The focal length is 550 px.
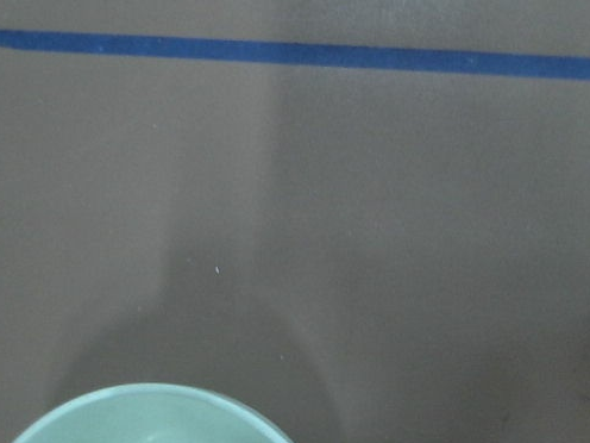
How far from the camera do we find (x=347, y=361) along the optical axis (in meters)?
0.234

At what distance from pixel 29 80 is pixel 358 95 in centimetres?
15.7

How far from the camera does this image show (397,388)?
0.230m

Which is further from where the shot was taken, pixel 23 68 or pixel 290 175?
pixel 23 68

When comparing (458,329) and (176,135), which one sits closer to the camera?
(458,329)

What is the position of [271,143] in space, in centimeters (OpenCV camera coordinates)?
(-1.0, -3.5, 24.8)

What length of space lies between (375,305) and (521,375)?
0.216 ft

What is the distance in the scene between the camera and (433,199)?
0.779ft

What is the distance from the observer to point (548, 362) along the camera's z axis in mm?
225

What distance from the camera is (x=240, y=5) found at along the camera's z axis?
25.7 cm

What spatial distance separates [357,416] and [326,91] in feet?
0.466

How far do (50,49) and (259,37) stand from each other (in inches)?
4.00

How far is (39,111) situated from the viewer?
262mm

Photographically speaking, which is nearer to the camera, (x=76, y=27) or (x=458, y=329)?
(x=458, y=329)

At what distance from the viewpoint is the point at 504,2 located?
9.56 inches

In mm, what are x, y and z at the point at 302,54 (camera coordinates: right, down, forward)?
(3, -75, 251)

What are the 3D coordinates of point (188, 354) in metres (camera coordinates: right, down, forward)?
(-0.047, 0.059, 0.241)

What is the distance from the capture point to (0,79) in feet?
0.874

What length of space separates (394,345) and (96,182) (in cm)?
15.3

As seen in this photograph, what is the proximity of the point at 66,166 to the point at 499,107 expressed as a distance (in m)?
0.197

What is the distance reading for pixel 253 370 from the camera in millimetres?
238
